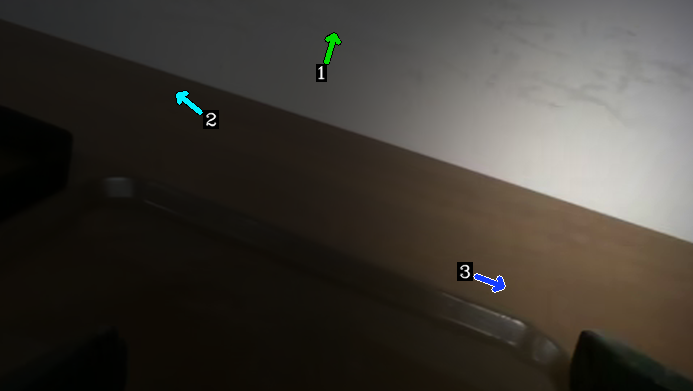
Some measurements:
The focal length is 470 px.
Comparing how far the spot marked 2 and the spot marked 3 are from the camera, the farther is the spot marked 2.
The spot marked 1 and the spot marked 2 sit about 222 mm from each other.
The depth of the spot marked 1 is 595 mm.
